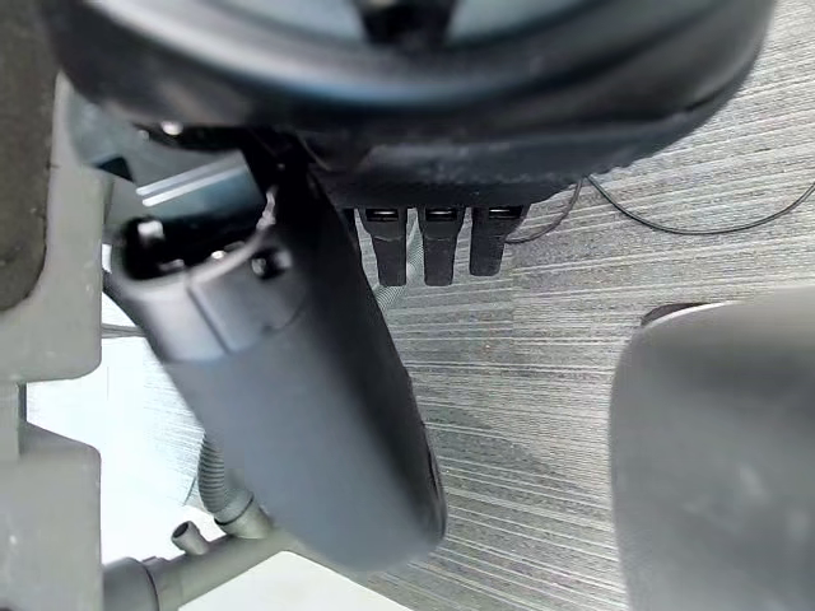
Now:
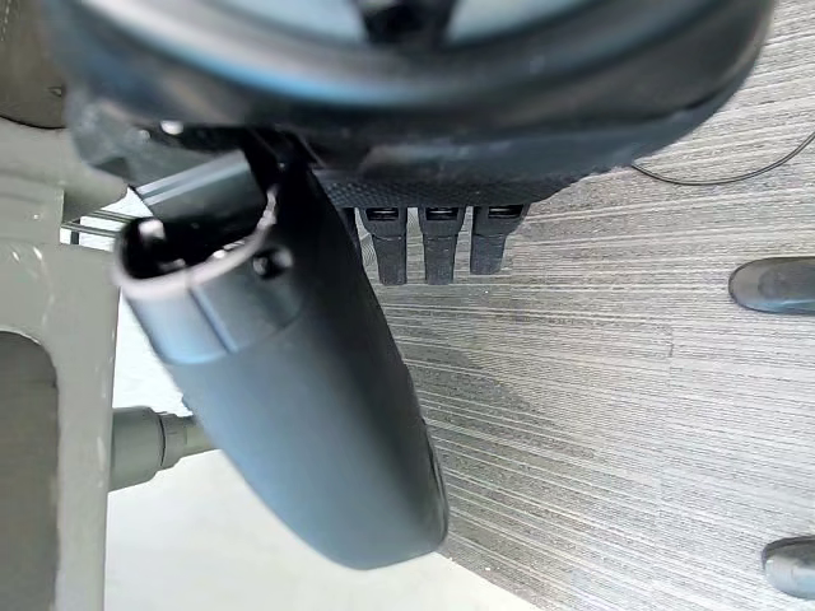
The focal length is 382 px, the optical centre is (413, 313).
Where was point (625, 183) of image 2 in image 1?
[624, 233]
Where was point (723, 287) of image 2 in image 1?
hidden
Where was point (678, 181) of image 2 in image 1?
[678, 230]
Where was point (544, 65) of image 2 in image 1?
on the gripper
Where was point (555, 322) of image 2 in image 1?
[566, 377]
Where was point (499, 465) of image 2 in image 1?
[521, 533]
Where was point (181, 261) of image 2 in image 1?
on the gripper
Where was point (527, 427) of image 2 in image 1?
[549, 491]
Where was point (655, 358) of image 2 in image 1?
hidden
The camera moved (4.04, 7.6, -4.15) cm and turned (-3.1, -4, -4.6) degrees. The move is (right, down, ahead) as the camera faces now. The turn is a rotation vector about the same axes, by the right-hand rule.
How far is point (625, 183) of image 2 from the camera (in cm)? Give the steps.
Same point in image 1: (624, 233)
Lens distortion: small
Corrected for the turn = (624, 233) rotated by (3.1, 4, 4.6) degrees = (670, 227)
Parallax in x = 670 − 625 = 45 px
Pixels from centre = 670 − 413 = 257 px
Depth = (focal length × move right − pixels from centre × move ahead) ÷ parallax = (382 × 4.04 − 257 × (-4.15)) ÷ 45 = (1543.28 − (-1066.55)) ÷ 45 = 2609.83 ÷ 45 = 58.0 cm
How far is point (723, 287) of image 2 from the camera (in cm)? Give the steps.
Same point in image 1: hidden, so can't triangulate
Estimated depth ≈ 50.9 cm
